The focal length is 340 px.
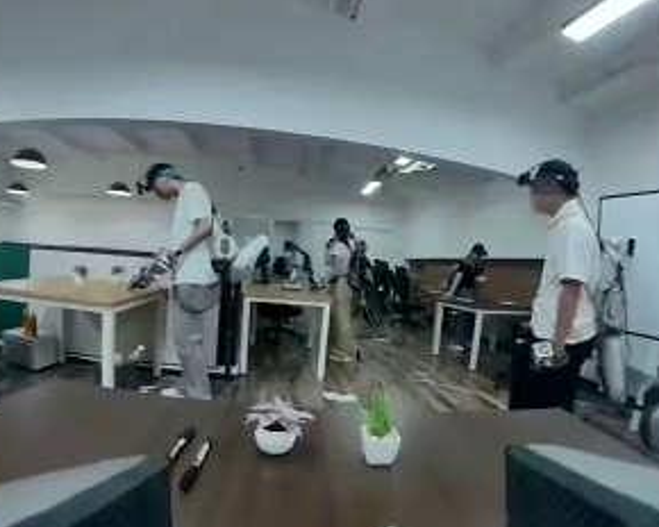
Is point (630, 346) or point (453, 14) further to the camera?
point (453, 14)

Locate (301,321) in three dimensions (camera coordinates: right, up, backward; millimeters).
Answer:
(-359, -731, -4258)

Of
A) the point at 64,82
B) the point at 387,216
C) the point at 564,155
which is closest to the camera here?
the point at 64,82

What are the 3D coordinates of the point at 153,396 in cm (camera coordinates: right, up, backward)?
(-35.8, -26.5, -62.3)

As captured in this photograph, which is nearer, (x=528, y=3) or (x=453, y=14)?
(x=528, y=3)

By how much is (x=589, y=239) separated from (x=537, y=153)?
215.9 cm

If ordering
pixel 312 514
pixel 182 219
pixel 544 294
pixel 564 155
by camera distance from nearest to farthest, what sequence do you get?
pixel 312 514, pixel 544 294, pixel 182 219, pixel 564 155

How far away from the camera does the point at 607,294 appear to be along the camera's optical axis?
178.3 cm

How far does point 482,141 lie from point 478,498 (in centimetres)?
310.9

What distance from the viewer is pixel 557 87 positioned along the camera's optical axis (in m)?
2.92

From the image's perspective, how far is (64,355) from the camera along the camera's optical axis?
7.711 feet

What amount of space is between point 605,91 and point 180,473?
4.03 metres

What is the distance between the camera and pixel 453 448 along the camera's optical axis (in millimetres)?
526

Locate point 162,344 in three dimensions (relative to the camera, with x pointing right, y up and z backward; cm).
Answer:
(-129.2, -61.3, -246.1)

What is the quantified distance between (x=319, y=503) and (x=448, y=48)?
139.63 inches

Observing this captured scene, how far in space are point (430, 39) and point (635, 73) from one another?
1847 mm

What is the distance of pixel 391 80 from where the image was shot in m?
2.75

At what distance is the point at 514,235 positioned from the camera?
3.87 m

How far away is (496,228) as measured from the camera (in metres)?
4.19

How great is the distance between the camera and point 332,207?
210.06 inches

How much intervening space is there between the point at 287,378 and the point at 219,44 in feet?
9.38

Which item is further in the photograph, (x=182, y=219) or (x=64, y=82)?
(x=64, y=82)

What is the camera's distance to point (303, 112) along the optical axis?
2.65 m
